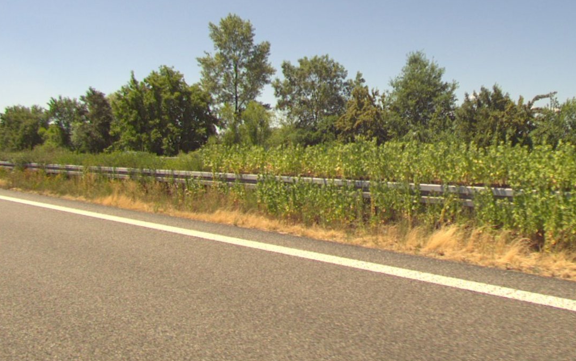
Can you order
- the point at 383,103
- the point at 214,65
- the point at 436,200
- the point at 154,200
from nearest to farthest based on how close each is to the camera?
the point at 436,200
the point at 154,200
the point at 383,103
the point at 214,65

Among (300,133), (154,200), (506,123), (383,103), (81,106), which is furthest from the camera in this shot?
(81,106)

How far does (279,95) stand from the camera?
1708 inches

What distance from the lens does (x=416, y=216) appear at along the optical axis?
27.4ft

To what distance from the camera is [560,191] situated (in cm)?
682

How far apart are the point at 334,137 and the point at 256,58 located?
20.3 meters

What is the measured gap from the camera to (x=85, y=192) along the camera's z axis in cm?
1637

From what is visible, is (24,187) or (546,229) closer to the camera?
(546,229)

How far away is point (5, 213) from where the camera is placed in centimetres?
1254

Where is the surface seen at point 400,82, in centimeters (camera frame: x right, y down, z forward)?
(812, -684, 3731)

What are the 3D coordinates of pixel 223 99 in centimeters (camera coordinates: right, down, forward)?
(-682, -845, 5761)

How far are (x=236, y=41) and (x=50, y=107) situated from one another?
32.5m

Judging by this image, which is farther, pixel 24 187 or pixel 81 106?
pixel 81 106

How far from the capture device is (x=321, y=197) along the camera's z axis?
9698mm

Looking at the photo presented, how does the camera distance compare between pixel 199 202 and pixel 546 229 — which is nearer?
pixel 546 229

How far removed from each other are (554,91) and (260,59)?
34672 millimetres

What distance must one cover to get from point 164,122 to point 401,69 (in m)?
29.4

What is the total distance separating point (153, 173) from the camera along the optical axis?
14858mm

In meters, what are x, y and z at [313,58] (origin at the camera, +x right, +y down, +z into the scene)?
(2.21, -10.31, 45.75)

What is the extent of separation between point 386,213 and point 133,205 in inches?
272

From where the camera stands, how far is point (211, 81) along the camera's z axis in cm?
5933

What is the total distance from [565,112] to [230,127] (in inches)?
1175

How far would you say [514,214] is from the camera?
7.20 metres
